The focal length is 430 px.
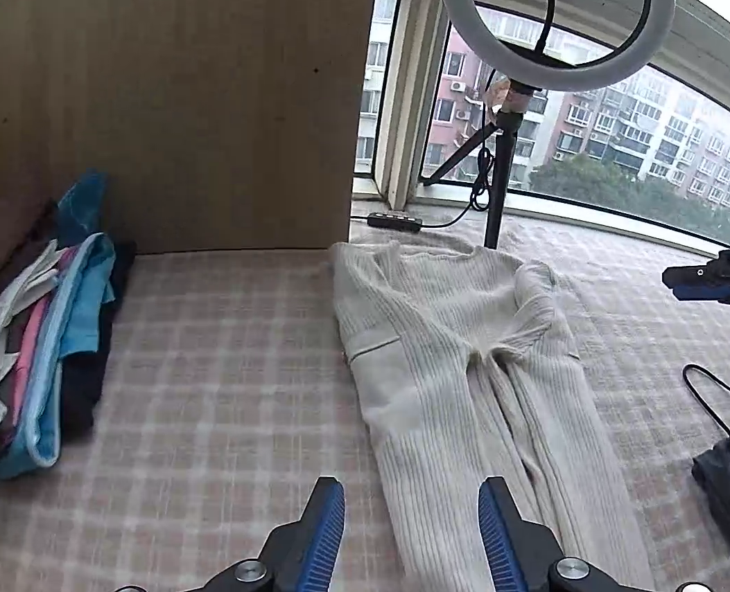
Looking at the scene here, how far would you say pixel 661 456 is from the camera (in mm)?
282

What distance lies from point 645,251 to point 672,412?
1.231ft

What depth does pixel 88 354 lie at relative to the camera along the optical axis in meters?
0.299

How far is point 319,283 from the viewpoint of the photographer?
1.412 feet

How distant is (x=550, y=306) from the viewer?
1.363 ft

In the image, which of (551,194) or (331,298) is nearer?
(331,298)

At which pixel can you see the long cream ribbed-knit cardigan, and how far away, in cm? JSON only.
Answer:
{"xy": [475, 392], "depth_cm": 33.0}

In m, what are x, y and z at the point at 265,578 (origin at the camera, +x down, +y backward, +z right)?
(0.053, -0.067, -0.021)

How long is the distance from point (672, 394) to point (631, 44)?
1.316 feet

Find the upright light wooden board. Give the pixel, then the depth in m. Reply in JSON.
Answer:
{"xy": [177, 81], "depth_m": 0.391}

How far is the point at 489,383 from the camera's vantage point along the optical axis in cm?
33.9

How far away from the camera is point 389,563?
216 millimetres

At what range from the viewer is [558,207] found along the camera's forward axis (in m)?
0.635

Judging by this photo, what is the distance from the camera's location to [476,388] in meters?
0.334

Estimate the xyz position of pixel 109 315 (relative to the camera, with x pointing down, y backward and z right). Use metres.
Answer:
(0.007, -0.361, -0.248)

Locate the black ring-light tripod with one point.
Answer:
(499,185)

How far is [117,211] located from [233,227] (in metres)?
0.153

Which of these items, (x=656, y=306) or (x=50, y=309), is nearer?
(x=50, y=309)

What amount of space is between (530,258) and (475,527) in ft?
1.219

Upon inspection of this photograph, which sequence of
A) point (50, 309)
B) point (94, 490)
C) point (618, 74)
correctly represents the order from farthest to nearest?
point (618, 74)
point (50, 309)
point (94, 490)

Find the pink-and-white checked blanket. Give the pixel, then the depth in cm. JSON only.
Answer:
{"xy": [197, 379], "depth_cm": 32.0}
